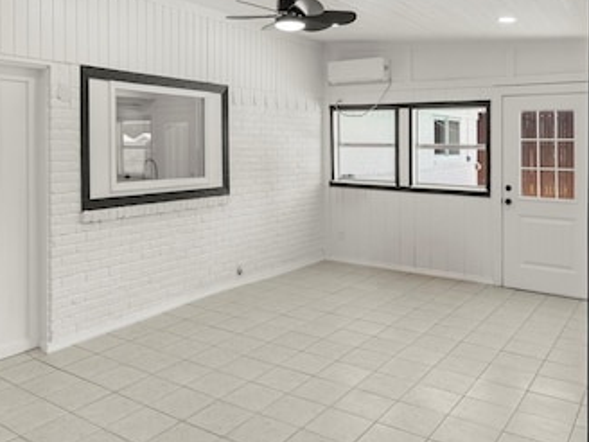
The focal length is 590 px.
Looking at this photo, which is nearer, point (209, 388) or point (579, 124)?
point (209, 388)

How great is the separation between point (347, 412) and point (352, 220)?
4388mm

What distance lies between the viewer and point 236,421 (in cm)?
324

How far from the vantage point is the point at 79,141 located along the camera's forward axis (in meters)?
4.41

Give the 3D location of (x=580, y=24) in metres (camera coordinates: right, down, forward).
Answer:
(2.50, -1.73, 5.33)

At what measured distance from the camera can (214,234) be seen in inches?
233

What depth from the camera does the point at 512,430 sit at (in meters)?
3.21

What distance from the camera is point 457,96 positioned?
6751mm

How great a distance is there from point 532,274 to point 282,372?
3637mm

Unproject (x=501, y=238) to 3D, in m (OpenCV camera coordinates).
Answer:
(2.27, 0.19, 6.62)

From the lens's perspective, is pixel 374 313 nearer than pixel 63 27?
No

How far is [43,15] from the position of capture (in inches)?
161

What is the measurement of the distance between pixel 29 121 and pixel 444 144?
4.70 meters

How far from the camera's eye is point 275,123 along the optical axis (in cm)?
677

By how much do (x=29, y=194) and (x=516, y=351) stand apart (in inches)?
149

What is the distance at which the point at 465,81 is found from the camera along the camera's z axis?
667 cm

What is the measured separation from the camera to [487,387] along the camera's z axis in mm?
3776

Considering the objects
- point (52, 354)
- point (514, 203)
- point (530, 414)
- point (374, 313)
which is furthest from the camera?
point (514, 203)

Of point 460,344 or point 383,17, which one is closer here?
point 460,344

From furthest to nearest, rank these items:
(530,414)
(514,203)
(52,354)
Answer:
(514,203)
(52,354)
(530,414)

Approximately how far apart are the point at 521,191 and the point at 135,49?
4267mm

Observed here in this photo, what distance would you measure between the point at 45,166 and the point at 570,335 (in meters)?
4.33

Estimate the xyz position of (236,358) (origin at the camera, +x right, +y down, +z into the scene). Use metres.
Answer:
(-0.43, 0.99, 4.21)
